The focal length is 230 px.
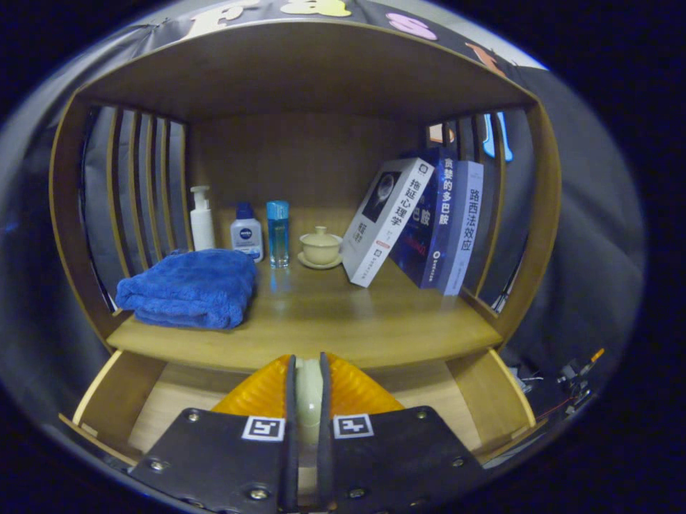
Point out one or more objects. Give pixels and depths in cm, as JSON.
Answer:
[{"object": "blue bottle", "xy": [277, 233], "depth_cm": 40.3}, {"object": "small white bottle", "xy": [246, 233], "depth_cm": 41.0}, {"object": "folded blue towel", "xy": [189, 289], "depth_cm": 22.0}, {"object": "white pump bottle", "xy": [201, 220], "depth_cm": 38.4}, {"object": "drawer floor", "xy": [182, 403], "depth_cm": 20.7}, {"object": "saucer", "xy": [331, 265], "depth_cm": 42.4}]

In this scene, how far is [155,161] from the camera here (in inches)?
10.66

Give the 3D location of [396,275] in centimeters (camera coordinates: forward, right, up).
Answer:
(43.3, 10.2, -3.8)

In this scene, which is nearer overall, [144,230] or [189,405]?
[189,405]

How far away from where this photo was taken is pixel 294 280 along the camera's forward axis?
0.386 metres

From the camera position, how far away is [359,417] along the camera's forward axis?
0.059 metres

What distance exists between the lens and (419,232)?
0.393m

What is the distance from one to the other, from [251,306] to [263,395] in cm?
23.8

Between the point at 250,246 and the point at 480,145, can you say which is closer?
the point at 480,145

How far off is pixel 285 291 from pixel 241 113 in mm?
418

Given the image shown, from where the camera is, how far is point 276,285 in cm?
36.4

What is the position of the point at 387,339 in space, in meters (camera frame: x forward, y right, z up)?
(0.257, 0.055, -0.110)

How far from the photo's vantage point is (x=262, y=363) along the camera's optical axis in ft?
0.658

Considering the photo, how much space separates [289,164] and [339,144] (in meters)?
0.116

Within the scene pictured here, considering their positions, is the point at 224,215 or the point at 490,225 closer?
the point at 490,225

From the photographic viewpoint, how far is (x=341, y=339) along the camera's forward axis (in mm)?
252

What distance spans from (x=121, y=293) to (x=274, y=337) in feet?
0.691

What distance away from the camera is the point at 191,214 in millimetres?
375
